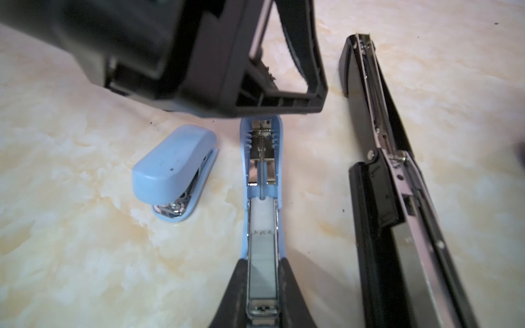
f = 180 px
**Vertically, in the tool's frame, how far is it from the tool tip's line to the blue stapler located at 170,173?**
4.1 cm up

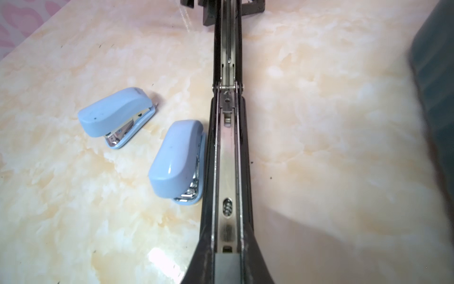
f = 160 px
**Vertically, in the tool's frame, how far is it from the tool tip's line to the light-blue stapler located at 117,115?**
4.3 cm up

